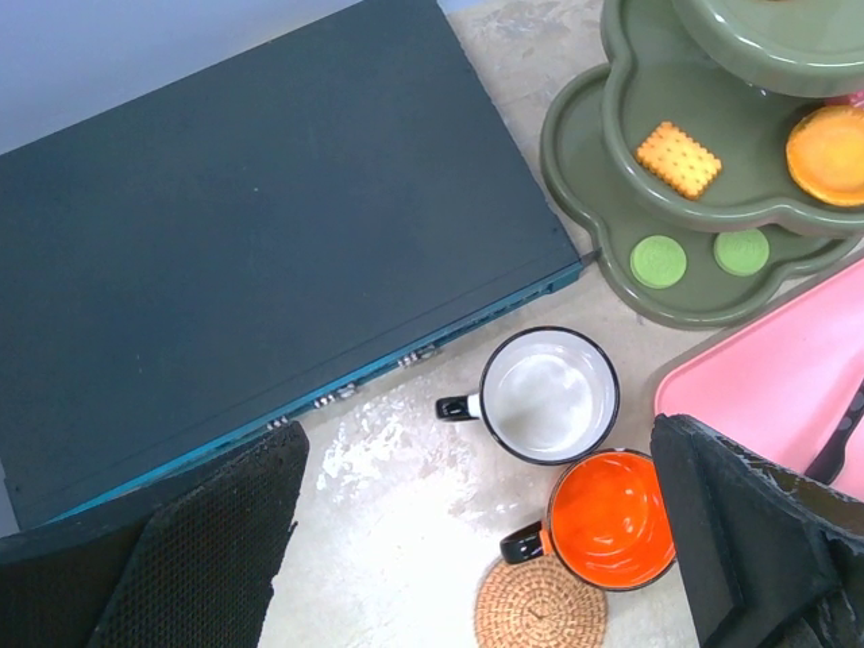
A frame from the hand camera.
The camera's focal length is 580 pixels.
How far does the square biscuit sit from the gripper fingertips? Approximately 10.3 inches.
